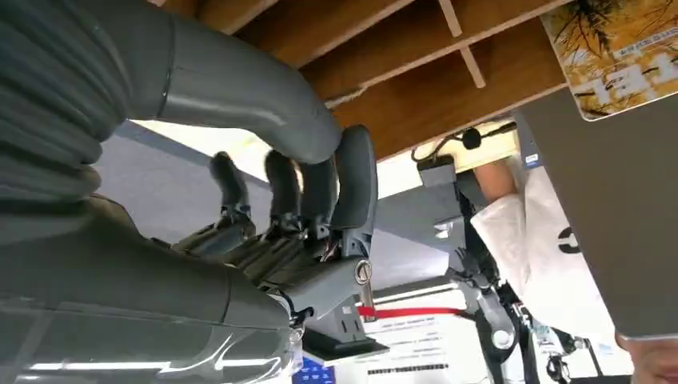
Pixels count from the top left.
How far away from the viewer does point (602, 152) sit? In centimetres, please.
Depth: 26.1cm.
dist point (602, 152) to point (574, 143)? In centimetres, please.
It comes to 2.1cm.
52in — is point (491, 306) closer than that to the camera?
No
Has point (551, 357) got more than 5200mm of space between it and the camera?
No
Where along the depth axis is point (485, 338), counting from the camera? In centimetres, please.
It's about 177.6cm away.
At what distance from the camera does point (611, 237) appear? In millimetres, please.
It's 230mm away.
